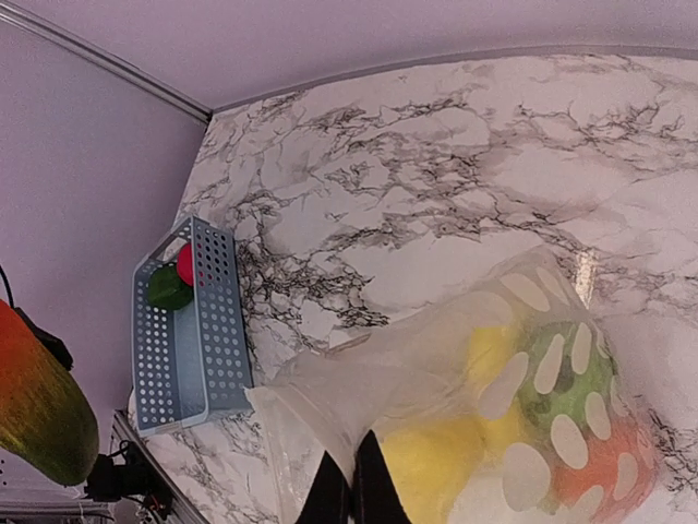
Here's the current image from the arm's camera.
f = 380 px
Of pixel x=142, y=131 and pixel x=300, y=257, which one is farther from the camera? Reply in plain English.

Between pixel x=300, y=257 and pixel x=142, y=131, the more distant from the lens is pixel x=142, y=131.

Of pixel x=660, y=358 and pixel x=584, y=121, which one is farther from the camera? Reply in plain English.

Between pixel x=584, y=121 and pixel x=660, y=358, the more distant from the lens is pixel x=584, y=121.

How far apart, point to point, are pixel x=244, y=246 and pixel x=106, y=462? Use mm. Reply in plain English.

Measured in 3D, the distance from pixel x=244, y=246 to pixel x=106, y=462 is 461 millimetres.

I'm wondering how far pixel x=128, y=492 is from pixel x=142, y=131. Use mm. Reply in plain English.

The segment joining pixel x=142, y=131 and pixel x=128, y=492 has a length of 737 millimetres.

Pixel x=244, y=246 — depth? Use mm. Reply in plain English.

The distance from the camera to pixel x=244, y=246 comes out to 550 millimetres.

What is the distance between the camera and pixel x=106, y=462? Use mm. Reply in plain English.

The scene depth at pixel x=106, y=462 is 503 millimetres.

depth from camera for pixel x=128, y=492
Use mm. Reply in plain English.

The z-distance from the camera to pixel x=128, y=492 is 523 millimetres.

